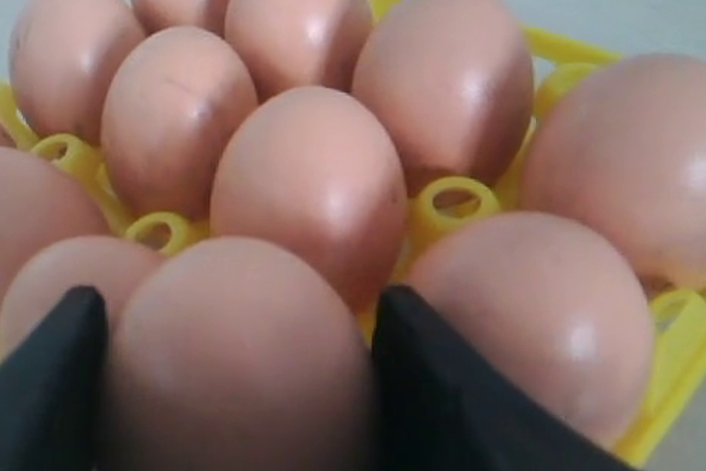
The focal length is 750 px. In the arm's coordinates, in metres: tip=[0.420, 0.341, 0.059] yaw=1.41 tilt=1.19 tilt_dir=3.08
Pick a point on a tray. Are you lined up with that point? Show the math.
Tray: pixel (454, 207)
Going straight down, the gripper lands at: (243, 341)
Offset right in the image ≈ 0.041 m
Offset up in the image ≈ 0.047 m
Image right, in the arm's axes = (cos(yaw), sin(yaw)) = (cos(1.41), sin(1.41)) = (0.160, 0.987)
Image up, in the arm's axes = (-sin(yaw), cos(yaw)) = (-0.987, 0.160)
Move = offset right · image right + offset up · image up = 0.041 · (0.160, 0.987) + 0.047 · (-0.987, 0.160) = (-0.040, 0.048) m
New position = tip + move = (0.420, 0.341) + (-0.040, 0.048) = (0.380, 0.389) m
Distance to move = √((-0.040)² + 0.048²) = 0.062 m
Lined up (within 0.02 m)? 0.062 ≥ 0.02, so no
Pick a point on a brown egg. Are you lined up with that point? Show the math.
Brown egg: pixel (237, 386)
Going straight down, the gripper lands at: (243, 341)
Offset right in the image ≈ 0.003 m
Offset up in the image ≈ -0.020 m
Image right, in the arm's axes = (cos(yaw), sin(yaw)) = (cos(1.41), sin(1.41)) = (0.160, 0.987)
Image up, in the arm's axes = (-sin(yaw), cos(yaw)) = (-0.987, 0.160)
Move = offset right · image right + offset up · image up = 0.003 · (0.160, 0.987) + (-0.020) · (-0.987, 0.160) = (0.020, 0.000) m
New position = tip + move = (0.420, 0.341) + (0.020, 0.000) = (0.440, 0.341) m
Distance to move = √(0.020² + 0.000²) = 0.02000 m
Lined up (within 0.02 m)? 0.02000 ≥ 0.02, so no
